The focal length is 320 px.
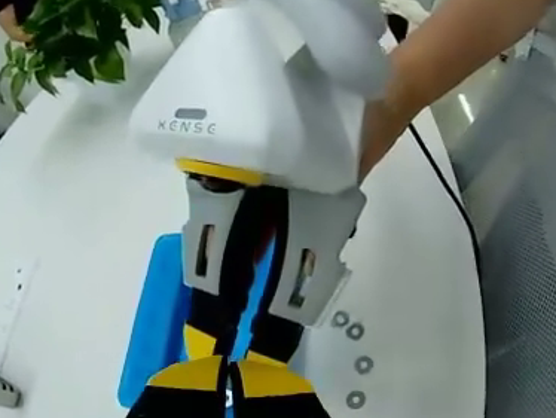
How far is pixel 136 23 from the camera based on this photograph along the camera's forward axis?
1.584 feet

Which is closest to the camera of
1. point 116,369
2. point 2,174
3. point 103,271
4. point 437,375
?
point 437,375

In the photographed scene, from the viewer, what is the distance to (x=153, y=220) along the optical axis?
1.221 ft

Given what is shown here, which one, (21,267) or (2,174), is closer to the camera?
(21,267)

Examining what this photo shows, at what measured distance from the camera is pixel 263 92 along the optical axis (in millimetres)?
71

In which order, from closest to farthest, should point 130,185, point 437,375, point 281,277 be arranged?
point 281,277 < point 437,375 < point 130,185

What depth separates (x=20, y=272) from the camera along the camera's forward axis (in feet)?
1.194

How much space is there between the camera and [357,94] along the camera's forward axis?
0.083 metres

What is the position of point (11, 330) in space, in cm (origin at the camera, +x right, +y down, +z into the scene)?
(-37.5, 18.3, 30.4)

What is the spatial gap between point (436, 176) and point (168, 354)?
0.343 metres

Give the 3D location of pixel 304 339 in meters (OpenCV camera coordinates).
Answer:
(0.026, 0.115, 0.261)

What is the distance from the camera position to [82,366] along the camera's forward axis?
26.9 centimetres

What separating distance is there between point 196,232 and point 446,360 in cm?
23.6

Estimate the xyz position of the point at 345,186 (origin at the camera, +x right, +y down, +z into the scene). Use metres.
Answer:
(0.023, -0.007, 0.104)

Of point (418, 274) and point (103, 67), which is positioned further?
point (103, 67)

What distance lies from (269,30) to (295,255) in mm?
90

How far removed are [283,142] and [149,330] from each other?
245 mm

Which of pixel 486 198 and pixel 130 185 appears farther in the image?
pixel 130 185

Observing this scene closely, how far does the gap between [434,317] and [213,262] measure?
21.4cm

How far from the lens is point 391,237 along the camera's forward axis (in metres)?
0.303

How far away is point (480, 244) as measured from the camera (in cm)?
28.5

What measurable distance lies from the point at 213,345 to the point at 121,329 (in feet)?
0.684

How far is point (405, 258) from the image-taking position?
287mm
